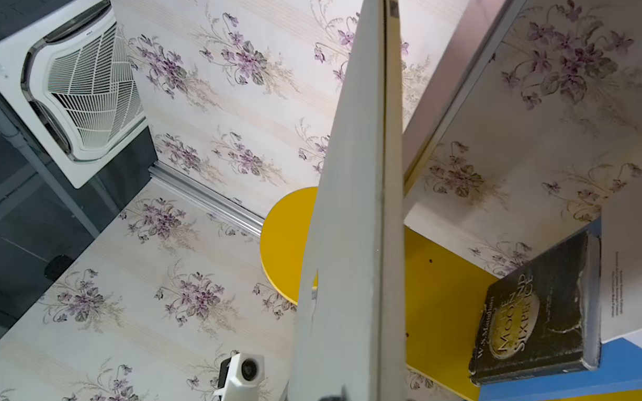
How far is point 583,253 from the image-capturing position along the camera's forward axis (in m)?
0.361

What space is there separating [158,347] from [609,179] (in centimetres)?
86.9

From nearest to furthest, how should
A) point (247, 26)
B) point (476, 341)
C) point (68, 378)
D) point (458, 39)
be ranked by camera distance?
point (458, 39) < point (476, 341) < point (247, 26) < point (68, 378)

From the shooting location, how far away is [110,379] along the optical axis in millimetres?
749

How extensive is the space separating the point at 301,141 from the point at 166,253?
0.456 meters

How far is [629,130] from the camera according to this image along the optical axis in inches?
14.41

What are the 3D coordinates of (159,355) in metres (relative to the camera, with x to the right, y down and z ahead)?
(-0.339, 0.311, 0.782)

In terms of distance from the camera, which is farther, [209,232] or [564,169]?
[209,232]

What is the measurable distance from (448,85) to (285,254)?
0.413 meters

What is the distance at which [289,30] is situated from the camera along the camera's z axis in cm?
52.0

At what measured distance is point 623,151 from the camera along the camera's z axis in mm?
383

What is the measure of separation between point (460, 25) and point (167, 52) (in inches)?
25.04

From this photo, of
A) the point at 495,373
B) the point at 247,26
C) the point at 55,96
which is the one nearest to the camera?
the point at 495,373

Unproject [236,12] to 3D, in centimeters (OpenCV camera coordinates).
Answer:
(-11.9, -25.4, 54.4)

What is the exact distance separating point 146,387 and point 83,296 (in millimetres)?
234

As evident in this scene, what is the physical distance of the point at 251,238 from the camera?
3.080 feet

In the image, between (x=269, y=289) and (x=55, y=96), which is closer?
(x=269, y=289)

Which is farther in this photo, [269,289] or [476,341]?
[269,289]

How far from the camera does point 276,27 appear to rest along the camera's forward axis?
52.8 cm

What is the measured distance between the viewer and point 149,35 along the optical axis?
66.0 cm

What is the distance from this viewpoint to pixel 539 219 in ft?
1.676

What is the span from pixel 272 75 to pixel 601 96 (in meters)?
0.457

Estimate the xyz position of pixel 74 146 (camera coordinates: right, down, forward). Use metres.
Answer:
(-1.452, -0.294, 2.304)
